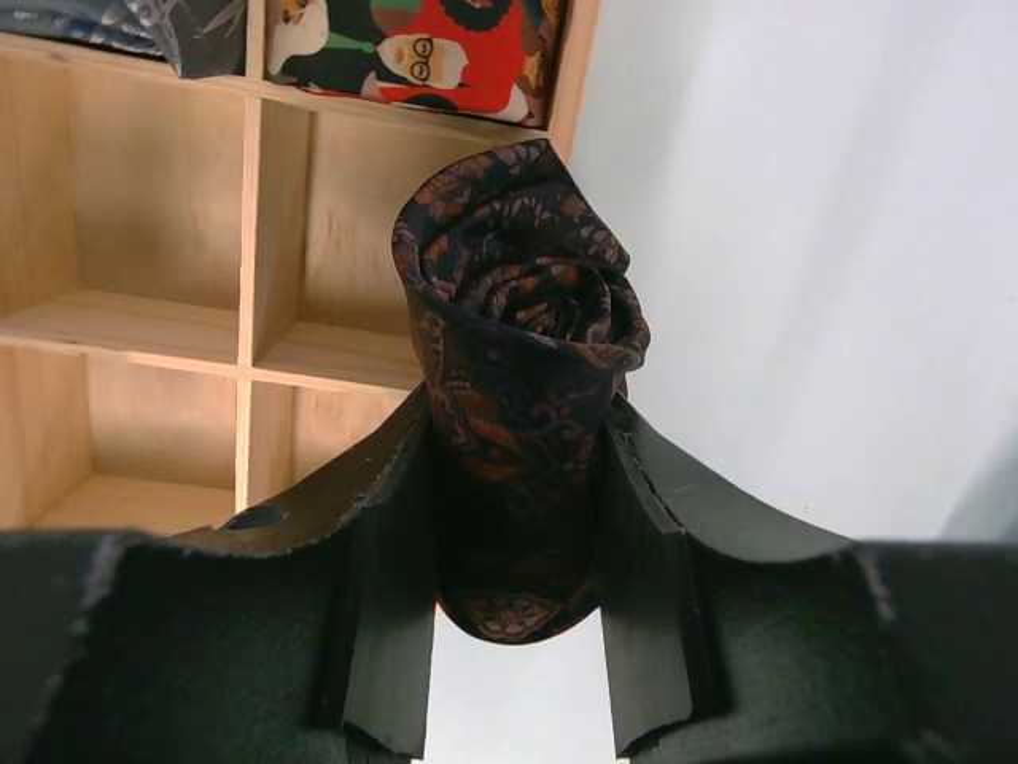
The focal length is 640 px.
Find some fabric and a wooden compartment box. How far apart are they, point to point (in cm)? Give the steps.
Fabric: pixel (546, 274), depth ~ 12.6 cm
Wooden compartment box: pixel (143, 274), depth ~ 21.7 cm
Offset in the image plane ~ 13.4 cm
Depth offset = 21.7 - 12.6 = 9.1 cm
Straight-line distance = sqrt(offset in the image plane**2 + depth offset**2) = sqrt(13.4**2 + 9.1**2) = 16.2 cm
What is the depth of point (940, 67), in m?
0.24
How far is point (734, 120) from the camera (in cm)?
23.6
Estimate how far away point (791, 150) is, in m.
0.24
